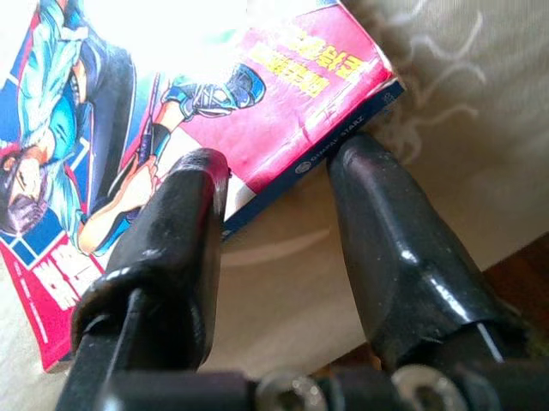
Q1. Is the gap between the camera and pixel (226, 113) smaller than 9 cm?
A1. No.

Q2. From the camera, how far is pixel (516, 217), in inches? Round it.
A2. ~3 in.

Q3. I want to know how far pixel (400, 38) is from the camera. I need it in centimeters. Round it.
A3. ~9 cm.

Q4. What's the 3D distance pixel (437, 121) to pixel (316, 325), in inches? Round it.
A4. ~3 in.

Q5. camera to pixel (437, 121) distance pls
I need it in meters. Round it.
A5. ~0.09 m.

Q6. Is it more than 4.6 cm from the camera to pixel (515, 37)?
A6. Yes.

